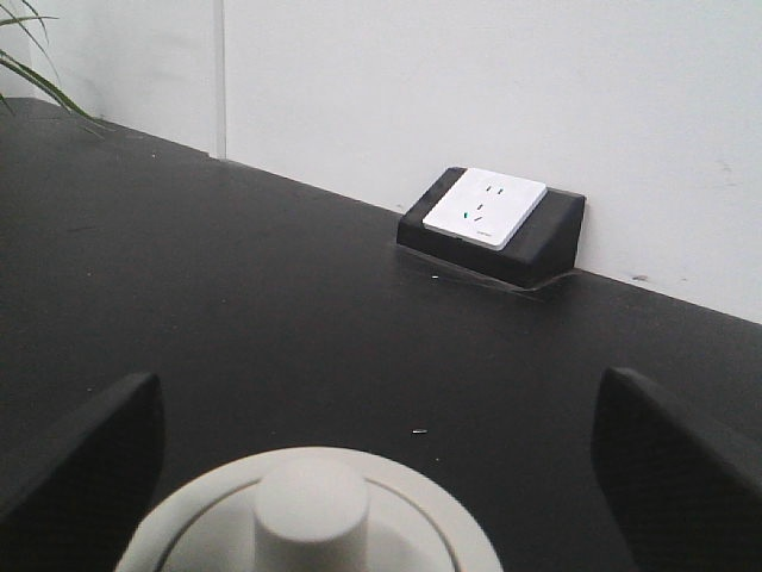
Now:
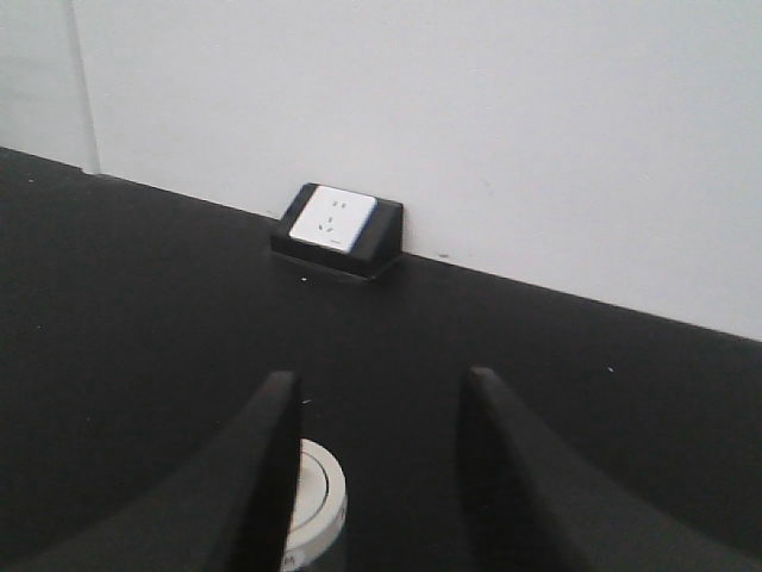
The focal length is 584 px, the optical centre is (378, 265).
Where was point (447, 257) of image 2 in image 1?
[645, 281]
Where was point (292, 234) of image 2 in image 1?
[426, 221]
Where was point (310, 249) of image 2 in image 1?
[448, 243]
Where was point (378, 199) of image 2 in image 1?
[548, 188]
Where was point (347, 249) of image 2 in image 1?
[499, 245]
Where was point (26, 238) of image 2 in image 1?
[123, 199]
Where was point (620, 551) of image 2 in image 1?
on the gripper
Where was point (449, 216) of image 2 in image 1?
[656, 218]
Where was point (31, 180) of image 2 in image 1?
[154, 156]
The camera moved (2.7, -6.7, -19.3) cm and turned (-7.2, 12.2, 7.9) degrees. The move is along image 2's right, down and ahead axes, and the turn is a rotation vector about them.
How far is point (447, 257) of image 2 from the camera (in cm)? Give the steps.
Match in image 1: (645, 281)
Lens distortion: small
Without the rotation = (645, 281) rotated by (7.2, -12.2, -7.9) degrees = (503, 182)
Shift in y = 182 - 257 = -75 px
Pixels from centre = 182 - 265 = -83 px
Depth = (focal length × move down - pixels from centre × move ahead) / shift = (584 × (-6.7) - (-83) × (-19.3)) / (-75) = (-3912.8 - 1601.9) / (-75) = -5514.7 / (-75) = 73.5 cm
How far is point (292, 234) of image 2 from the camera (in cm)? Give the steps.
Match in image 1: (426, 221)
Lens distortion: small
Without the rotation = (426, 221) rotated by (7.2, -12.2, -7.9) degrees = (289, 148)
Shift in y = 148 - 234 = -86 px
Pixels from centre = 148 - 265 = -117 px
Depth = (focal length × move down - pixels from centre × move ahead) / shift = (584 × (-6.7) - (-117) × (-19.3)) / (-86) = (-3912.8 - 2258.1) / (-86) = -6170.9 / (-86) = 71.8 cm
